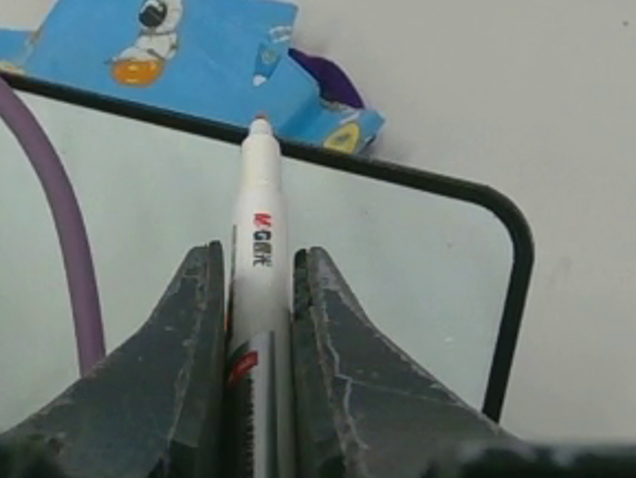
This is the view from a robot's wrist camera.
[request] How far does the spot at (x=152, y=148) lie from the point of view of this shot (m)?
[reply] 0.338 m.
[request] The white marker seen at (x=258, y=203) is how far from the camera (m)?
[reply] 0.164 m.
[request] Please report the distance between the lens and the spot at (x=507, y=67). Use m.
[reply] 0.628 m.
[request] What's the distance from my viewpoint to the spot at (x=278, y=29) (m)?
[reply] 0.599 m.
[request] Work out how far the spot at (x=137, y=404) is from the camera's viewpoint. Use m.
[reply] 0.086 m.
[request] Give me the depth of the spot at (x=551, y=69). Use m.
[reply] 0.626 m.
